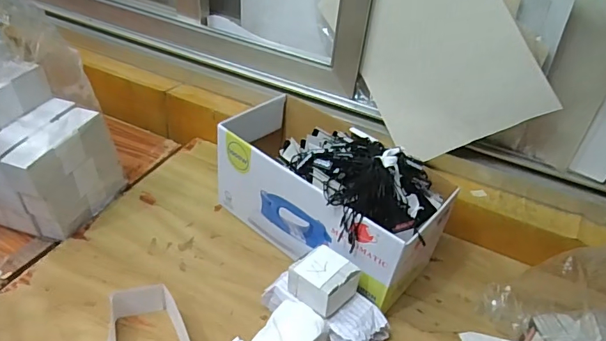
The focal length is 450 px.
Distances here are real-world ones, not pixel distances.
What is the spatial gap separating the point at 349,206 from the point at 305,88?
11.41 inches

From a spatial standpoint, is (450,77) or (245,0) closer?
(450,77)

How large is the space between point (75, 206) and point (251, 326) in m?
0.267

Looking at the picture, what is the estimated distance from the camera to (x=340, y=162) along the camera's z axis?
0.476 metres

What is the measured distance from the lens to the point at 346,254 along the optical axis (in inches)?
19.13

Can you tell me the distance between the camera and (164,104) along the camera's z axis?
0.754 m

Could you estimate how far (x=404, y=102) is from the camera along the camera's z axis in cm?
62.5

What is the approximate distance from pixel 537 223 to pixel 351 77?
31.6cm

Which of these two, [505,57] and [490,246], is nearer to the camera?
[505,57]

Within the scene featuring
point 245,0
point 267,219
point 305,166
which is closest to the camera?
point 305,166

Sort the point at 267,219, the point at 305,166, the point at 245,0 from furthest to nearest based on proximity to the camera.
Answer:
the point at 245,0
the point at 267,219
the point at 305,166

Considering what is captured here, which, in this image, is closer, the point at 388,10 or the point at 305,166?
the point at 305,166

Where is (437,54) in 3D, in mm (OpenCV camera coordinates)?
(171, -148, 571)

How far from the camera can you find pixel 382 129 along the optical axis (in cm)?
65.5

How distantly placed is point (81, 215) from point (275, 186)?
25.6 centimetres

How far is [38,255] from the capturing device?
54.2 cm

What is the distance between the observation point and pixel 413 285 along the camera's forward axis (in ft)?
1.834

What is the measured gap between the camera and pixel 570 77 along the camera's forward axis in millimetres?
506

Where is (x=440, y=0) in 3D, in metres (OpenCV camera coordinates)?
(0.166, -0.204, 0.540)

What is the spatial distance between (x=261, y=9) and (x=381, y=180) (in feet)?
1.287

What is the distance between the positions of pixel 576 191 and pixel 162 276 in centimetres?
53.8

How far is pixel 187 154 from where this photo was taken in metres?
0.716

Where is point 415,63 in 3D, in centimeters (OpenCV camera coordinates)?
(14.9, -14.2, 59.4)
